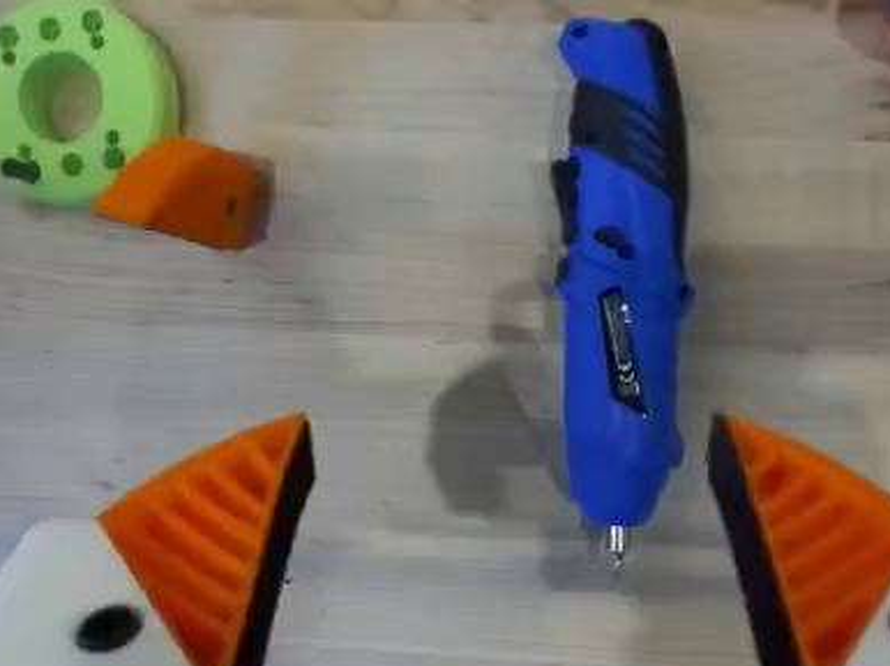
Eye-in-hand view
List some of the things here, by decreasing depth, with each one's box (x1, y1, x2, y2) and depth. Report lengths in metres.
- blue electric screwdriver: [551, 18, 692, 569]; 0.329 m
- orange plastic piece: [92, 136, 263, 249]; 0.313 m

